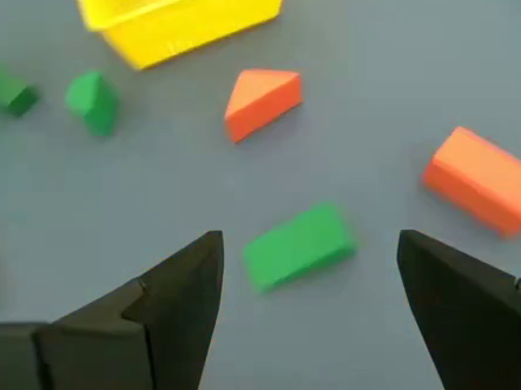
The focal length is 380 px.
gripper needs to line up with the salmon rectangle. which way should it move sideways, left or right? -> right
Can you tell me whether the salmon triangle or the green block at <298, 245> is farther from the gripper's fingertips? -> the salmon triangle
